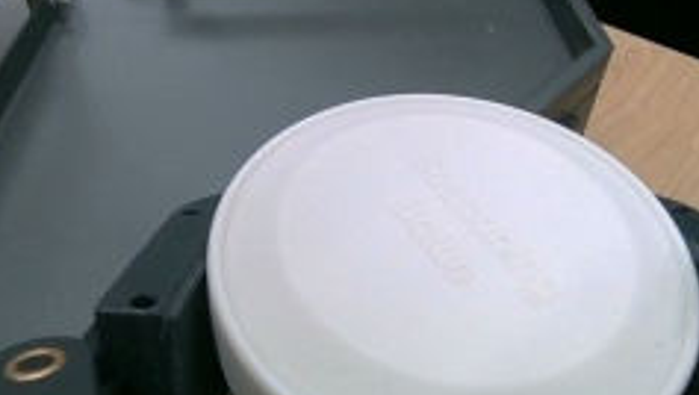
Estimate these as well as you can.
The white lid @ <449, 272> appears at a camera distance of 63 mm.
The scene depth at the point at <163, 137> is 297 mm.
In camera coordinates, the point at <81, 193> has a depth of 270 mm.
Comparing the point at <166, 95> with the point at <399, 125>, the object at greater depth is the point at <166, 95>.
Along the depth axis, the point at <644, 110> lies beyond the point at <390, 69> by 190 mm.
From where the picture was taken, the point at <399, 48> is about 355 mm away.
